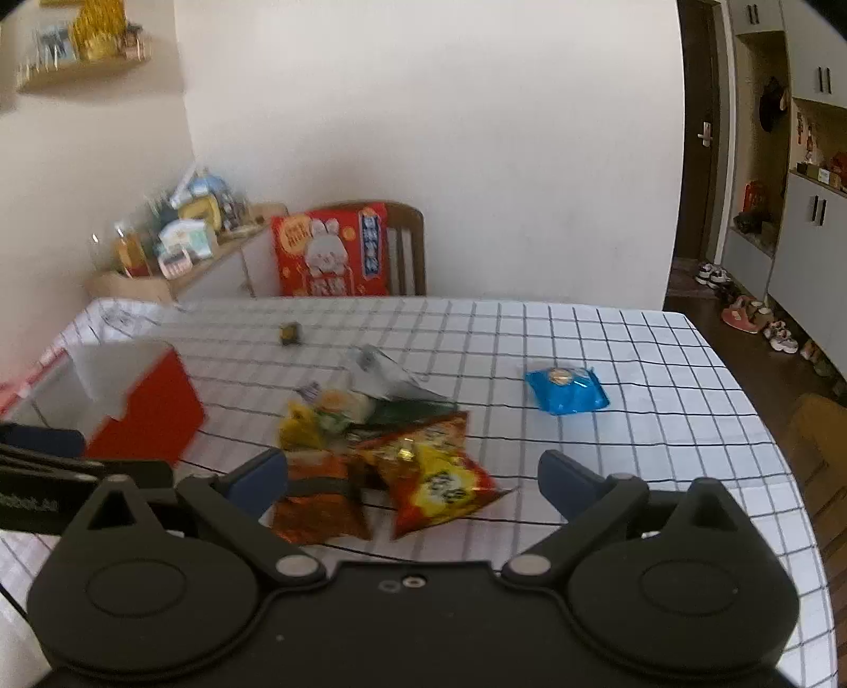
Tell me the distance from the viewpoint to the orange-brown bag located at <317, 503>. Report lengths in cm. ~28.3 centimeters
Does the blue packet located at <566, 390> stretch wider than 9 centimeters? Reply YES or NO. NO
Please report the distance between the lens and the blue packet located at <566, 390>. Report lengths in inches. ~16.4 inches
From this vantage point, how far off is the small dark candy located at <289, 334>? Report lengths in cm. ~55.1 centimeters
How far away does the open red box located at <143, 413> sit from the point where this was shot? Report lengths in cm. ~33.1 centimeters
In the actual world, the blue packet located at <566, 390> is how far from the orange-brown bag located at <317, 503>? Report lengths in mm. ~286 millimeters
